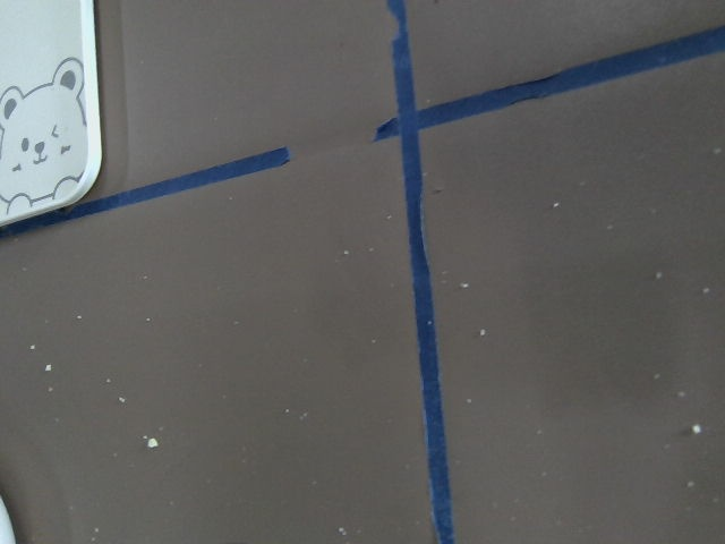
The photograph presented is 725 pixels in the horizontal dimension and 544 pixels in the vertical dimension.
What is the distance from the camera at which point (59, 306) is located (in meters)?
0.385

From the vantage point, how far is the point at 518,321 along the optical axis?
0.245 metres

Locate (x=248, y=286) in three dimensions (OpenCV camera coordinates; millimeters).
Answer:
(-69, 9, 313)

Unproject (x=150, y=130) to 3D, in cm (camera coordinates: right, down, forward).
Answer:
(-14.5, -9.4, 35.5)

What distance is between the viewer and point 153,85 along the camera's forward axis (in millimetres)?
355

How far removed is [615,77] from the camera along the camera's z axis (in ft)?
0.762

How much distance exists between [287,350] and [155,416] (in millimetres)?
111

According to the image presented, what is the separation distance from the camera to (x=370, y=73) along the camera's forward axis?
0.285 m

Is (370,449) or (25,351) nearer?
(370,449)

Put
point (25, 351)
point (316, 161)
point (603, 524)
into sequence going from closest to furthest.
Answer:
point (603, 524) < point (316, 161) < point (25, 351)

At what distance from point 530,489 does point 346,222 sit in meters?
0.160

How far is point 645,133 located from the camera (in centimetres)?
22.6

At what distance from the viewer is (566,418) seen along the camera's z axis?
23.4 centimetres

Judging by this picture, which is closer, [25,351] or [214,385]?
[214,385]

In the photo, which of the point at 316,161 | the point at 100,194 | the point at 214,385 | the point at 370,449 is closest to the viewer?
the point at 370,449

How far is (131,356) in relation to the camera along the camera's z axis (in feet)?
1.152

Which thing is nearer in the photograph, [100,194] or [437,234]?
[437,234]

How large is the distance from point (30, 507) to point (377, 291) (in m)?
0.324

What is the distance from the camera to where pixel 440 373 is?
0.260m

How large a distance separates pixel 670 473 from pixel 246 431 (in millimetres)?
217

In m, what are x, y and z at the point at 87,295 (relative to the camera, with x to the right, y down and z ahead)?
(-0.197, 0.018, 0.373)

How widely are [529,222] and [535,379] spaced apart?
7.2cm

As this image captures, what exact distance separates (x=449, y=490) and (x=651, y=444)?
0.093 m
